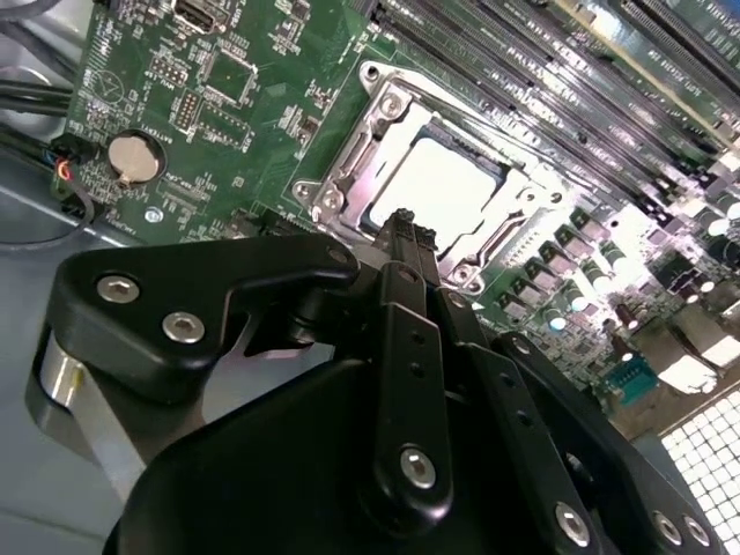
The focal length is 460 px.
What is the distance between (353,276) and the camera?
0.112 m

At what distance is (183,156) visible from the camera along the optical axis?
19.1 centimetres

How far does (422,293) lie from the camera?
11.7 cm

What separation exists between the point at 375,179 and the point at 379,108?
2.8 centimetres

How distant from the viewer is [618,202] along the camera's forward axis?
0.650 ft

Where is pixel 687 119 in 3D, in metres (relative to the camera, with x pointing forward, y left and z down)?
(0.176, -0.124, -0.061)

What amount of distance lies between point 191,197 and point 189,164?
1.5 cm

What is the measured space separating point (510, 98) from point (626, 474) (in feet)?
0.451

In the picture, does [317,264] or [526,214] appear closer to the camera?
[317,264]

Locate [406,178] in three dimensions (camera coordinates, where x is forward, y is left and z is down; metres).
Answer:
(0.186, -0.016, -0.039)

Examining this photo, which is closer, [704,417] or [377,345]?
[377,345]

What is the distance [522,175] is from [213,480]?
0.167 metres

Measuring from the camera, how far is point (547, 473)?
0.071 meters

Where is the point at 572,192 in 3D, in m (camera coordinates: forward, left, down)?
(0.196, -0.088, -0.036)

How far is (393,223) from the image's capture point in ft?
0.503

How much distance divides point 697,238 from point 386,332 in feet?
0.626

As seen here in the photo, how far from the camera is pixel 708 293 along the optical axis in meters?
0.221

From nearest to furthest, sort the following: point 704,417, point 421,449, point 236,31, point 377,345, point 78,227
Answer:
point 421,449, point 377,345, point 236,31, point 78,227, point 704,417

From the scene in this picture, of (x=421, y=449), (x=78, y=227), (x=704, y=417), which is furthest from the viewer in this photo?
(x=704, y=417)

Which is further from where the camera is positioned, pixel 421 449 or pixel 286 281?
pixel 286 281

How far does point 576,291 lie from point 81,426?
208mm

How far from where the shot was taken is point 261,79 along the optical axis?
174mm

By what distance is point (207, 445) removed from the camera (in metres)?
0.060
